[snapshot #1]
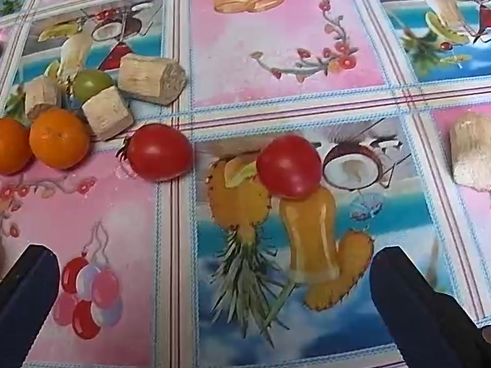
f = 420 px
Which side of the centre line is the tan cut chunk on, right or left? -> Left.
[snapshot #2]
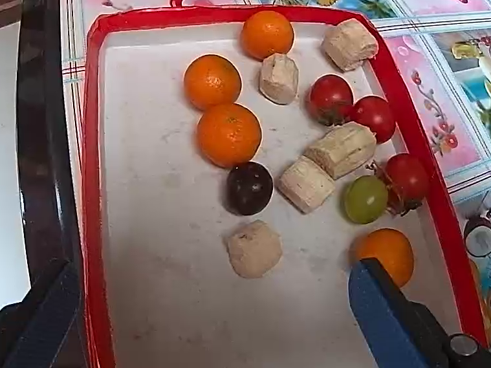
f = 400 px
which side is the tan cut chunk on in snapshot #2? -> Right.
